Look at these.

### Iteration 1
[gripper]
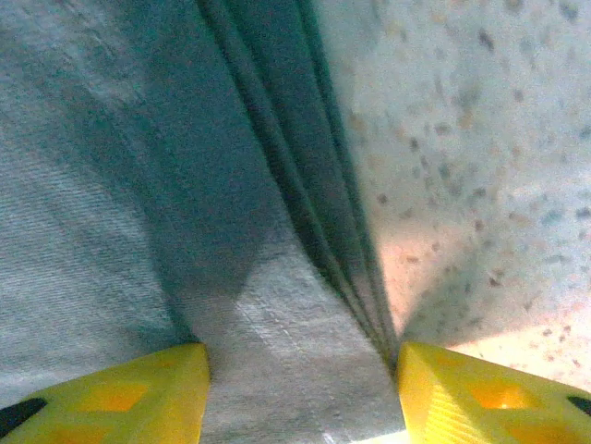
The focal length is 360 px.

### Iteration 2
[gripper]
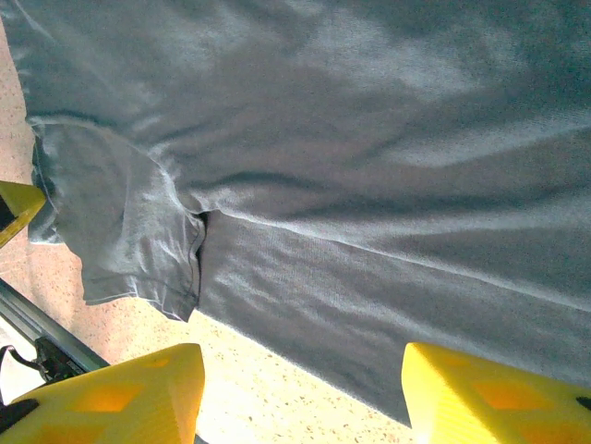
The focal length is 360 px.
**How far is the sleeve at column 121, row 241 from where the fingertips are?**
Approximately 29.5 cm.


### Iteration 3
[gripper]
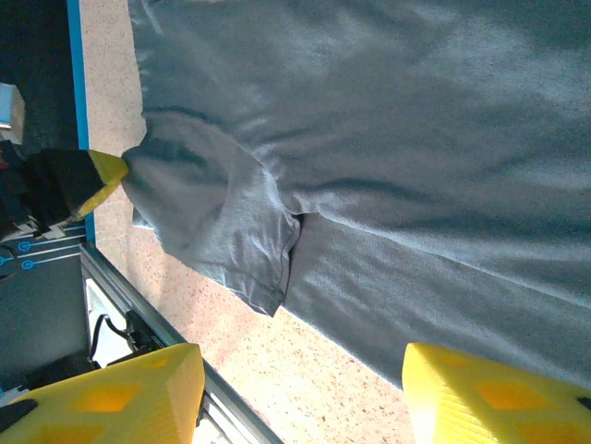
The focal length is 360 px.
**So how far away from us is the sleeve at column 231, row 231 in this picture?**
Maybe 34.0 cm.

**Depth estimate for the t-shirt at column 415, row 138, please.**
20.4 cm from the camera.


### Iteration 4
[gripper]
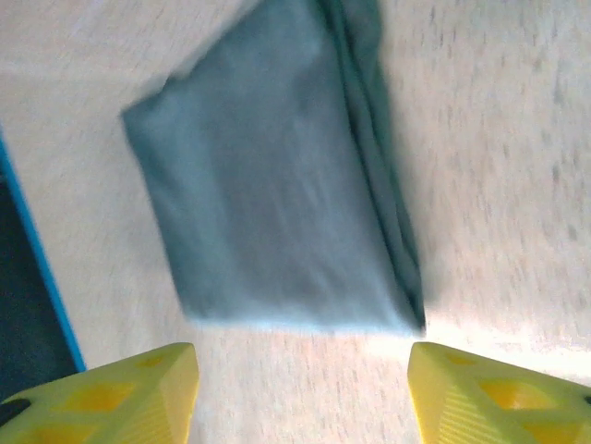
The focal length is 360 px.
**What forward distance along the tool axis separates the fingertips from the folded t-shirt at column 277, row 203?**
The folded t-shirt at column 277, row 203: 15.4 cm.

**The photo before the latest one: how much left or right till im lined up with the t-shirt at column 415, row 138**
6.5 cm right.

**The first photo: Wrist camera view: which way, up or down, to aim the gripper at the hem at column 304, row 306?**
Up, in its own frame.

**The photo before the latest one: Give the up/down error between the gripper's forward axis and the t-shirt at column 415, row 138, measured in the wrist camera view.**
Offset is 2.6 cm up.

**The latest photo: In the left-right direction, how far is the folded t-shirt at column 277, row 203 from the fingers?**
1.5 cm left to line up with the folded t-shirt at column 277, row 203.

